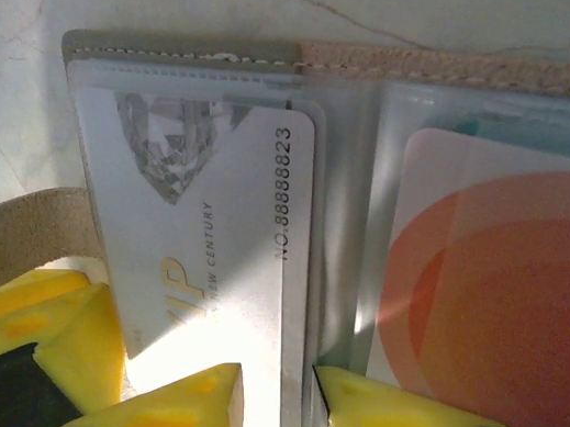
Pick the nearer of the reddish-pink card at (x=509, y=310) and the whitish-grey card at (x=200, y=277). reddish-pink card
How much is the distance from the reddish-pink card at (x=509, y=310) to the open card holder at (x=177, y=52) in inches? Just the number. 2.9
Next, the distance between the whitish-grey card at (x=200, y=277) and the point at (x=409, y=74). (in inches) Just the number. 2.3
Would the point at (x=493, y=280) be more than 1 inch from the camera in this shot? (Y/N) Y
depth of the open card holder at (x=177, y=52)
(in inches) Just the number. 3.4
For this image, determine the depth of the point at (x=260, y=276). (in inches) Just the number. 3.4
Looking at this photo, what's the depth of the point at (x=126, y=55) in inches? Just the number. 3.5
